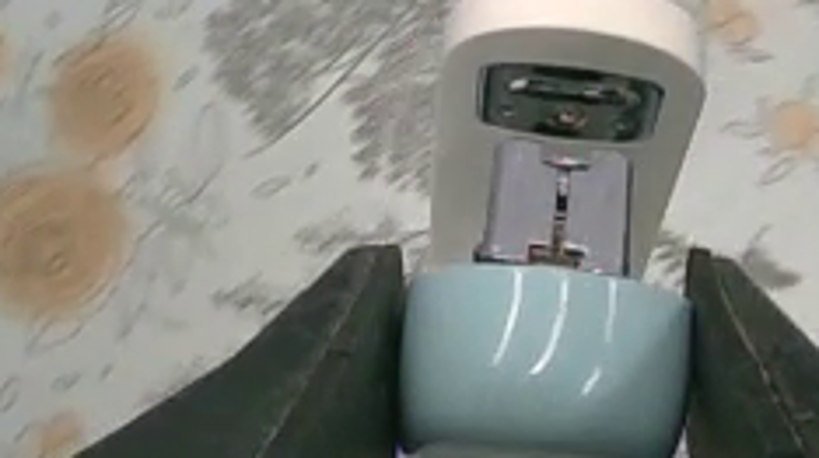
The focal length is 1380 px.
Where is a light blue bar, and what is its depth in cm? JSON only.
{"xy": [544, 361], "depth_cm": 12.3}
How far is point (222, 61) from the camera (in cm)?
36.5
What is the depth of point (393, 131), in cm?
36.3
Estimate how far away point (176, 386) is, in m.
0.35
